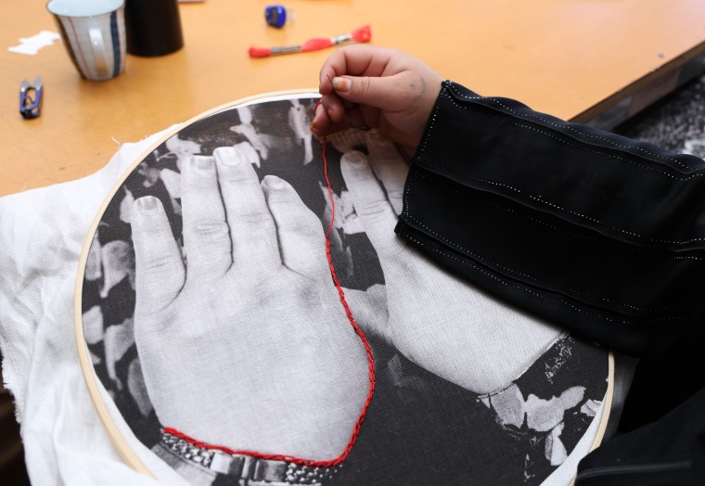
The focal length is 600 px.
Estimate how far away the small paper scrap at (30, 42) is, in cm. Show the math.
Edge pixels: (8, 51), (59, 34)
Physical span ≈ 9.2 cm
Span in pixels = √((59 - 8)² + (51 - 34)²) = 54 px
Depth = focal length × physical span / span in pixels = 600 × 9.2 / 54 = 102.2 cm
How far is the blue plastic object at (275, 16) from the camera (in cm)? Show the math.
Edge pixels: (275, 4), (275, 28)
Physical span ≈ 4.3 cm
Span in pixels = 28 - 4 = 24 px
Depth = focal length × physical span / span in pixels = 600 × 4.3 / 24 = 107.5 cm
